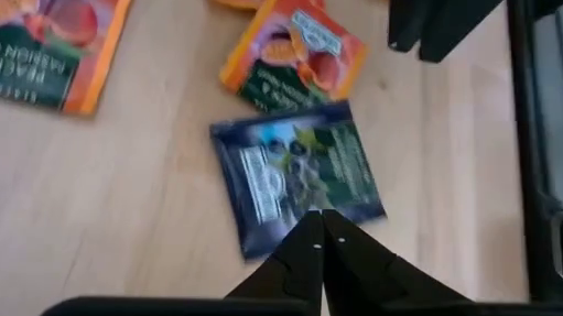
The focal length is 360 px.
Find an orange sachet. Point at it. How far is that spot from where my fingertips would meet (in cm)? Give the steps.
Where the fingertips would meet: at (309, 226), depth: about 11.0 cm
Orange sachet: at (296, 57), depth: about 18.9 cm
Ahead = object depth - fingertip depth = 18.9 - 11.0 = 7.9 cm
Right of the fingertips: about 0.1 cm
Down from the fingertips: about -7.6 cm
Total distance = sqrt(ahead^2 + right^2 + down^2) = sqrt(7.9^2 + 0.1^2 + (-7.6)^2) = 11.0 cm
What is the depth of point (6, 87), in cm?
13.3
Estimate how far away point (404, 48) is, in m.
0.160
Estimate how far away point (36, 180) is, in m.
0.133
